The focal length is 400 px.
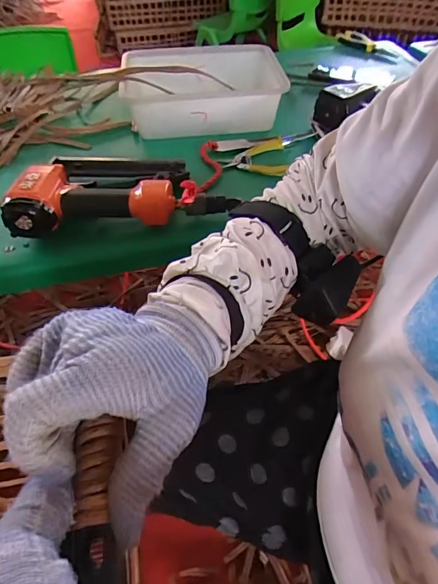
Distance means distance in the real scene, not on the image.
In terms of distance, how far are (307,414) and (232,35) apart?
1.696 m

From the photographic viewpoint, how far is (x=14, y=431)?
16.1cm

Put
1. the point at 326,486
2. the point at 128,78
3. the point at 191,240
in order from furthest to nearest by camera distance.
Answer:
the point at 128,78
the point at 191,240
the point at 326,486

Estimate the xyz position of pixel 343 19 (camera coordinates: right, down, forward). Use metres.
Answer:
(0.507, -1.109, 1.594)

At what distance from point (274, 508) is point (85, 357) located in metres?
0.320

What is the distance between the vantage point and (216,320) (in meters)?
0.239

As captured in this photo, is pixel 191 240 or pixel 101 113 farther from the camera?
pixel 101 113

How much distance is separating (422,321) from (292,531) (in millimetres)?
298

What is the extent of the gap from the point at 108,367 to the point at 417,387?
6.14 inches

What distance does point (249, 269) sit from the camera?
26.0 cm

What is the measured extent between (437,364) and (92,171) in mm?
539

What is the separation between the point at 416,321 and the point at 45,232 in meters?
0.451

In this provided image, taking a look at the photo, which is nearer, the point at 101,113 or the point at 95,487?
the point at 95,487

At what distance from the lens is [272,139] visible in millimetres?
653

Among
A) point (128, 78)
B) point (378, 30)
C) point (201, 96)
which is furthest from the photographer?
point (378, 30)

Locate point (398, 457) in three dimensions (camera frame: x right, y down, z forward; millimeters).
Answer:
(95, 88, 212)

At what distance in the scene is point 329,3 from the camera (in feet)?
5.257

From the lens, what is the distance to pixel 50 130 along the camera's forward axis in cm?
70.4

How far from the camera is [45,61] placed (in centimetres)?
104.7

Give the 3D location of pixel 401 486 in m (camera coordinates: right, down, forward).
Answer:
(0.096, 0.103, 0.212)

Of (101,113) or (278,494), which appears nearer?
(278,494)

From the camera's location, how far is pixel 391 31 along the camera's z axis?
1.578 meters

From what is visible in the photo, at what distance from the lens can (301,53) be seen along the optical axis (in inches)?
33.50
